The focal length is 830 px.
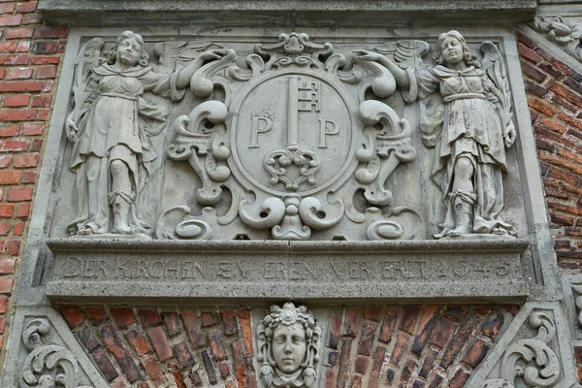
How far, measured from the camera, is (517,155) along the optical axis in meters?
4.84

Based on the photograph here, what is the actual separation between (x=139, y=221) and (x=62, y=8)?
1.63 metres

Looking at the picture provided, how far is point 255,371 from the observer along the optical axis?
13.8 feet

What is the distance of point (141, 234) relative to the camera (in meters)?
4.51

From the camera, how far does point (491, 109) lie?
4891 mm

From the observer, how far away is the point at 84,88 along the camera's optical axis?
5.09m

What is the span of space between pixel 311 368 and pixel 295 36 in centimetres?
216

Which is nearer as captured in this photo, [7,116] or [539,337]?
[539,337]

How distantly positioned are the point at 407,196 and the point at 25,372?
7.46 feet

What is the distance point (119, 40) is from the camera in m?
5.15

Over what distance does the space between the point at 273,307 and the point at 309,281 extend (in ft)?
0.80

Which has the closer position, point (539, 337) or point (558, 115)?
point (539, 337)

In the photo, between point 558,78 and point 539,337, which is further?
point 558,78

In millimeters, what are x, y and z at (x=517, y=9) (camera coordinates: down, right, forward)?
(-1179, 1445, 5270)

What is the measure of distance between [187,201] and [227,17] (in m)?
1.34

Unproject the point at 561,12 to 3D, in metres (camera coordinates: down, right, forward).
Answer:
(-1.19, 1.77, 5.41)

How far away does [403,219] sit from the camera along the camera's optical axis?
4652 mm

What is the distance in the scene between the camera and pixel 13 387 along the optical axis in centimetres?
416

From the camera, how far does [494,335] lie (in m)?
4.28

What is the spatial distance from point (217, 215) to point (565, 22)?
2.61 metres

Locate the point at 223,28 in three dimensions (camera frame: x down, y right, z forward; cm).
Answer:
(-108, -44, 537)
